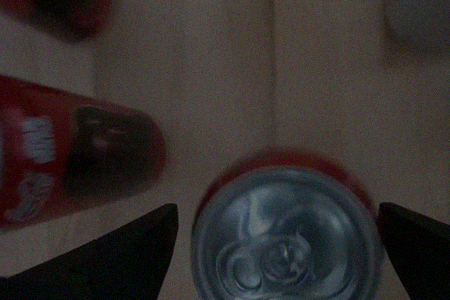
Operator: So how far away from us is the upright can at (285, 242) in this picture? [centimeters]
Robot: 8.6 centimetres.
